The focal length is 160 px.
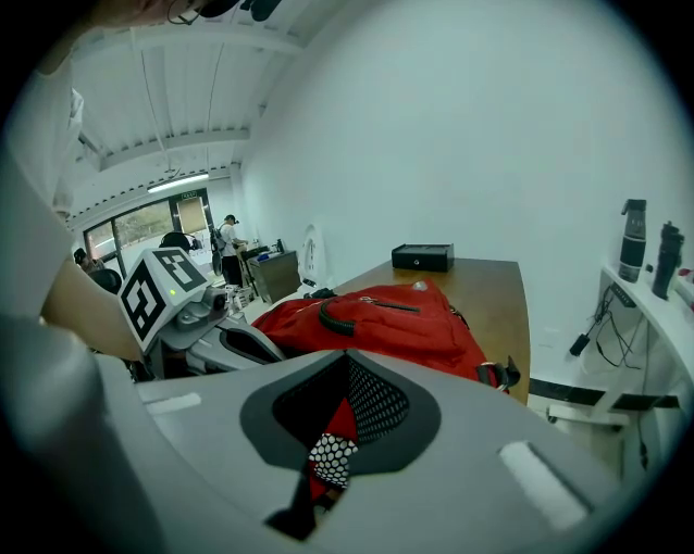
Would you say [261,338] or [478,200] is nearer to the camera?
[261,338]

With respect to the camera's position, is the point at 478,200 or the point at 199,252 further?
the point at 199,252

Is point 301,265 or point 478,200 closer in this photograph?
point 478,200

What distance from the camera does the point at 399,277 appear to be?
620 millimetres

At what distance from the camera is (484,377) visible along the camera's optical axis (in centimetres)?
10.1

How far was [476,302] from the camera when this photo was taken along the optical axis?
0.360 meters

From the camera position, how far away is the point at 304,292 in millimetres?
1498

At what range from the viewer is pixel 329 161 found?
3.374 ft

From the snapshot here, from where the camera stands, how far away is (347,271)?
128.6 centimetres

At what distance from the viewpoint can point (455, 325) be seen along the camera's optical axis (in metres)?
0.130

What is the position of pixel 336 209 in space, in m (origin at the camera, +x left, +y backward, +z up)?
(0.076, -1.153, 0.500)

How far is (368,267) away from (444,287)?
67.4 cm

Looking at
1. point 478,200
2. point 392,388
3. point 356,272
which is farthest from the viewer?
point 356,272

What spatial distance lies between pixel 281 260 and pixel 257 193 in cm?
148.0

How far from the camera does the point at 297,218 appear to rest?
1632 mm

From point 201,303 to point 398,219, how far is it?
884 millimetres

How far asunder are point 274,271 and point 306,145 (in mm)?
1372

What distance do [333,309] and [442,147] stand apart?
812mm

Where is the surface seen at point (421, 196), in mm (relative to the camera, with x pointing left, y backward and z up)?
(-356, -697, 387)

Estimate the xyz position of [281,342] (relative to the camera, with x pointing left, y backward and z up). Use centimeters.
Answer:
(8.4, -19.4, -8.4)

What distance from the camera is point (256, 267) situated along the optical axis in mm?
1901

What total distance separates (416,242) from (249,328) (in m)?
0.825

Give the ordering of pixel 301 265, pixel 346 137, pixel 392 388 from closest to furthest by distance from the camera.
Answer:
pixel 392 388, pixel 346 137, pixel 301 265
